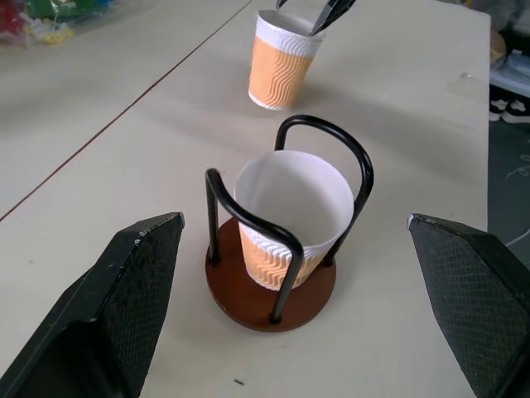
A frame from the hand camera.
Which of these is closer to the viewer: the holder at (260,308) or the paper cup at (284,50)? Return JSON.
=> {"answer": "holder"}
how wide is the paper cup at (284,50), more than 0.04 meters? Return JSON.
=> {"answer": true}
